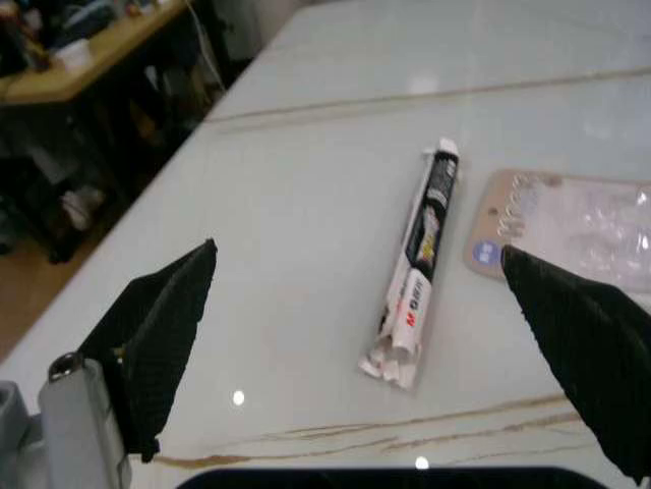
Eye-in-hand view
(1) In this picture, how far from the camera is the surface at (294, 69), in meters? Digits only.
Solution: 0.561
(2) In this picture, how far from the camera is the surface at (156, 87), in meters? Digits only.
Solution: 2.008
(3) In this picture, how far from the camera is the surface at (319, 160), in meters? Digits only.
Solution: 0.388
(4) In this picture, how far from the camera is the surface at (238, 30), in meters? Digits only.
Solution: 2.638
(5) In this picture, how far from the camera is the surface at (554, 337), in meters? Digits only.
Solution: 0.091
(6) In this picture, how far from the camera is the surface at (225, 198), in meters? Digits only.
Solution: 0.390
